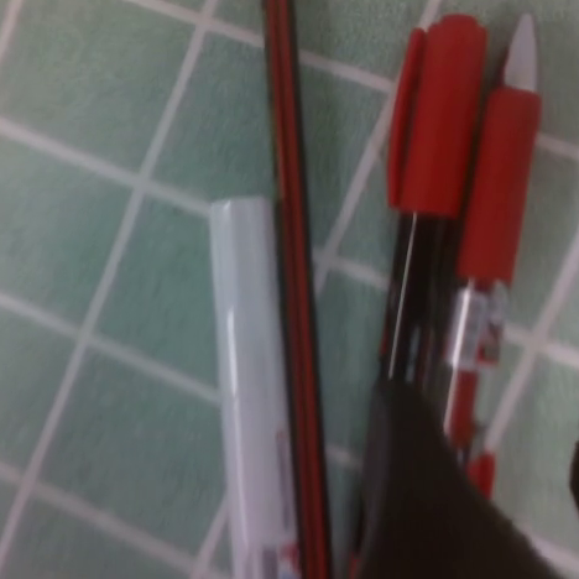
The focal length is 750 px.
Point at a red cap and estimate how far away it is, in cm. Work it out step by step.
Pixel: (436, 108)
Edge pixels: (418, 212), (452, 15)
Apparent span = √((452 - 418)² + (212 - 15)²) = 200 px
Real span ≈ 4.3 cm
Depth = focal length · real span / apparent span = 750 · 4.3 / 200 = 16.1 cm
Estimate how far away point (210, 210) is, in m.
0.178
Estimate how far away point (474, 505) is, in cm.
7.6
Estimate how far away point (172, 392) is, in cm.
19.1
